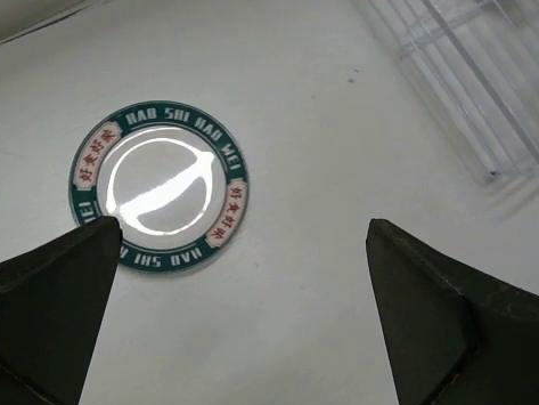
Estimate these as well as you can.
State the lateral offset of the green-ringed plate at (158,187) with respect to the gripper tips.
(A) 4.0in to the left
(B) 4.0in to the right
A
Along the tool's pointing axis, how far past the tip is the green-ringed plate at (158,187)?
(A) 8.3in
(B) 12.3in
(C) 18.3in
(D) 27.1in
A
